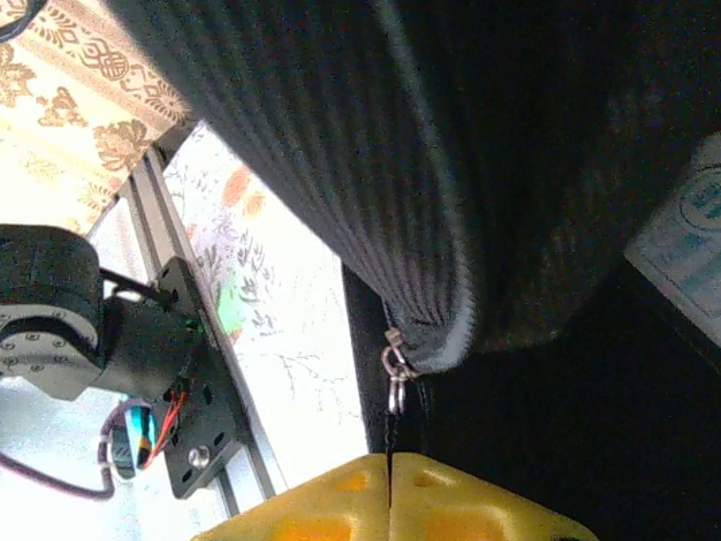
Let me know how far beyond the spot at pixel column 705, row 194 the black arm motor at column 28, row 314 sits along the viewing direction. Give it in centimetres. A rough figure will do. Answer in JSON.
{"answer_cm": 10}
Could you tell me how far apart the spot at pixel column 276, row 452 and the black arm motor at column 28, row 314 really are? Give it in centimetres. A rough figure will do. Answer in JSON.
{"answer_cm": 15}
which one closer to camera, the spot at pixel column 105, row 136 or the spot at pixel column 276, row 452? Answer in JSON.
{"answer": "spot at pixel column 276, row 452"}
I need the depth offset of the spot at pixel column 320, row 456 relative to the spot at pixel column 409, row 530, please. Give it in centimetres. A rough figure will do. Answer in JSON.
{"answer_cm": 22}
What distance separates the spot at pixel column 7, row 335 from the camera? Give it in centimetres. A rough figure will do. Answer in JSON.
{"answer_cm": 28}
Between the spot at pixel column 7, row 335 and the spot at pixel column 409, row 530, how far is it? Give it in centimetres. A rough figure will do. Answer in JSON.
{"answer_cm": 28}
